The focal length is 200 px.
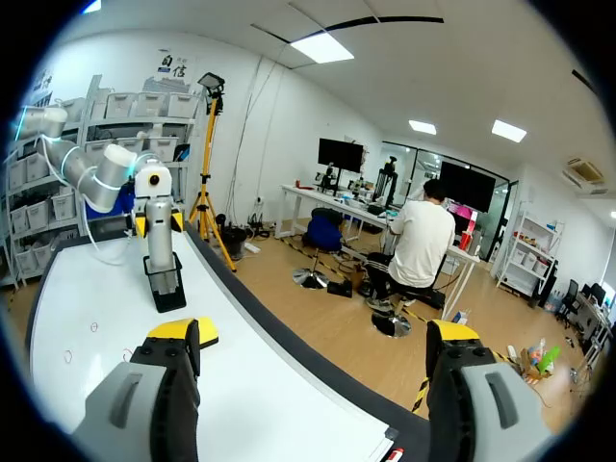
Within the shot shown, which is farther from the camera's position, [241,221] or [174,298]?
[241,221]

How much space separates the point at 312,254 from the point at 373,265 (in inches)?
44.35

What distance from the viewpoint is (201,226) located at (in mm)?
1888

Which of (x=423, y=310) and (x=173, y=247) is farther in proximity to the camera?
(x=423, y=310)

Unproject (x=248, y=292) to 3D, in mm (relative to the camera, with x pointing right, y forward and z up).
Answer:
(-156, 464, -137)

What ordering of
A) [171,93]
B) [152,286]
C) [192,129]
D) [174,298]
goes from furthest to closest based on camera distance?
[192,129], [171,93], [174,298], [152,286]

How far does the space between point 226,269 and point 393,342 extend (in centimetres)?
139.4

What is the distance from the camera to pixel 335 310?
5.377 ft

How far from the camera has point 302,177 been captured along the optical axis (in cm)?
356.1

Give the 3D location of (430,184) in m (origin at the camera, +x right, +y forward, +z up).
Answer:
(0.888, 1.315, 0.388)

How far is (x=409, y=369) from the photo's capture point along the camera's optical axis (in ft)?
3.539

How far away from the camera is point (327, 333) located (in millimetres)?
1366

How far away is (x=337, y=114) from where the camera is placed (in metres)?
3.614

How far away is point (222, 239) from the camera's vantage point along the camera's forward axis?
1.947 metres

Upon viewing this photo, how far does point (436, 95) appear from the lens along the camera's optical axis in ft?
7.080

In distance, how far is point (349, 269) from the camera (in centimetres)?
239.4

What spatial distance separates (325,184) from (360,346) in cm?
190.4

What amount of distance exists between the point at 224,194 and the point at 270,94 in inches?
65.13

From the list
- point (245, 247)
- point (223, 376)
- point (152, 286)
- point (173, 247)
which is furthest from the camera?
point (245, 247)

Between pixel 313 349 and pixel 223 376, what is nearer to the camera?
pixel 223 376

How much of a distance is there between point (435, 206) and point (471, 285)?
2.451 metres

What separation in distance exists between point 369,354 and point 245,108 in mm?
3103

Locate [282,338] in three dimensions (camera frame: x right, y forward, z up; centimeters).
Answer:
(-5.9, 35.2, -19.7)
